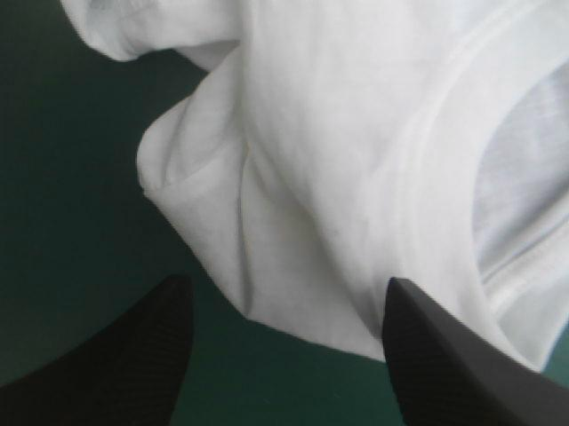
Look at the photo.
Input: Give the depth of the point at (230, 43) relative to the camera. No need to be exact.
Output: 131 mm.
Input: If you stretched a string from the point at (367, 315) straight to the point at (132, 149), how long would it be? No need to be exact.
Output: 92 mm.
Input: Is it the case that the point at (132, 149) is closer to the camera than the point at (138, 372)? (Y/N)
Output: N.
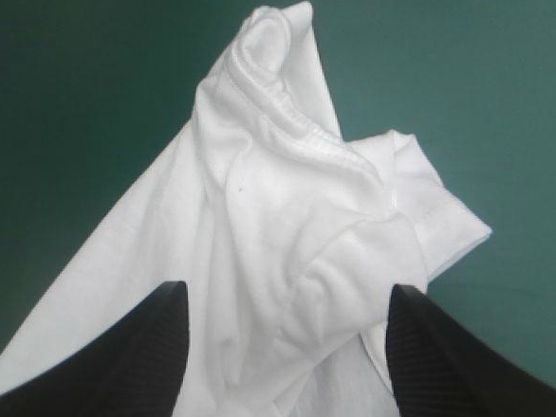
Input: Give the depth of the point at (430, 271) relative to the camera. No need to be exact.
Output: 183 mm.
Input: If you stretched a string from the point at (42, 66) straight to the point at (338, 60), how long would it be? No need to be exact.
Output: 142 mm.
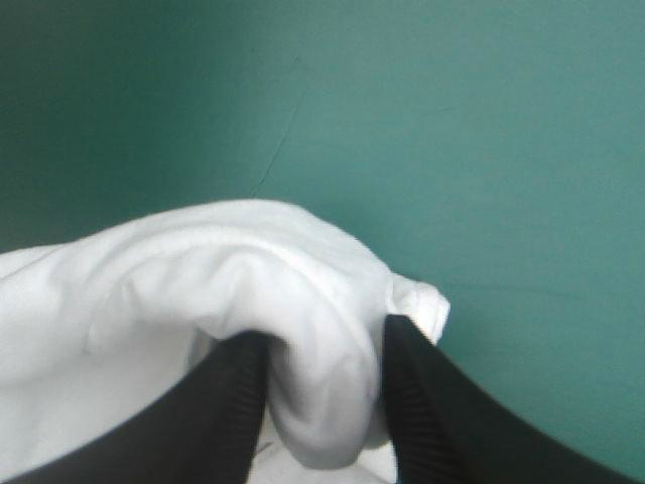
Input: Give the depth of the point at (316, 429) relative to the camera. No need to be exact.
Output: 106 mm.
Input: If you stretched a string from the point at (316, 429) straight to the point at (39, 394), how long would it be? No need to be exact.
Output: 88 mm.
